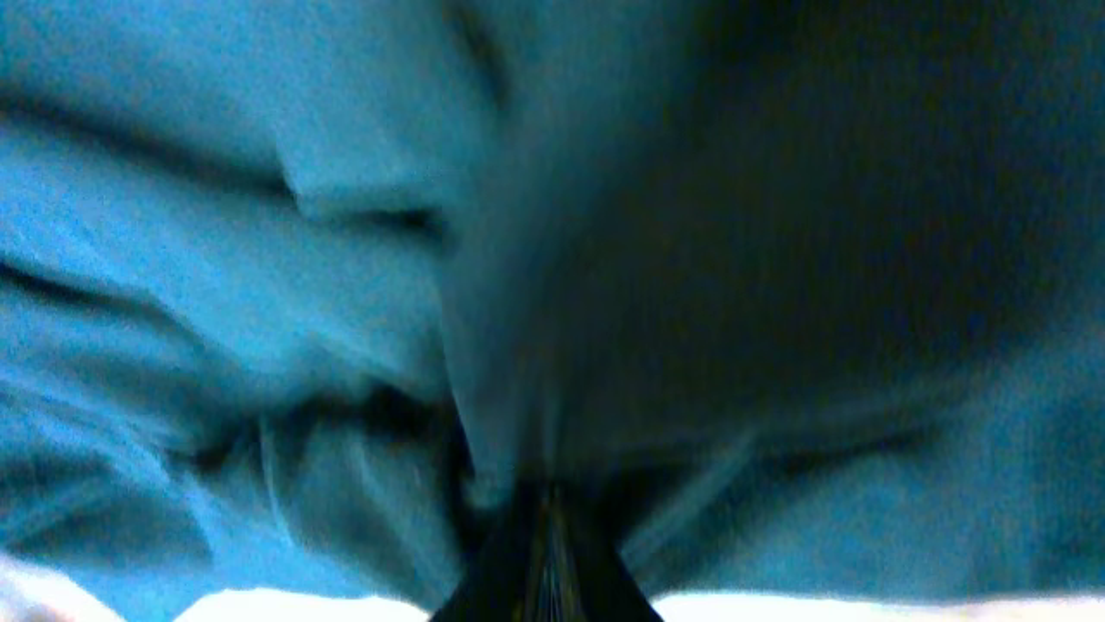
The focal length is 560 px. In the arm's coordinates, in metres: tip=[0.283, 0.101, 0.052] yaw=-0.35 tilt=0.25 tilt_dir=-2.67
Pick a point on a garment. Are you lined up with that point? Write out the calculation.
Garment: pixel (653, 249)
Where the gripper would land: (570, 401)
Error right in the image ≈ 0.013 m
Error up in the image ≈ 0.030 m
Image right, in the arm's axes = (cos(yaw), sin(yaw)) = (cos(-0.35), sin(-0.35)) = (0.939, -0.343)
Image up, in the arm's axes = (-sin(yaw), cos(yaw)) = (0.343, 0.939)
Move = error right × image right + error up × image up = 0.013 × (0.939, -0.343) + 0.030 × (0.343, 0.939) = (0.022, 0.024) m
New position = tip + move = (0.283, 0.101) + (0.022, 0.024) = (0.305, 0.125) m
Distance to move = √(0.022² + 0.024²) = 0.033 m
Lined up (within 0.02 m)? 0.033 ≥ 0.02, so no
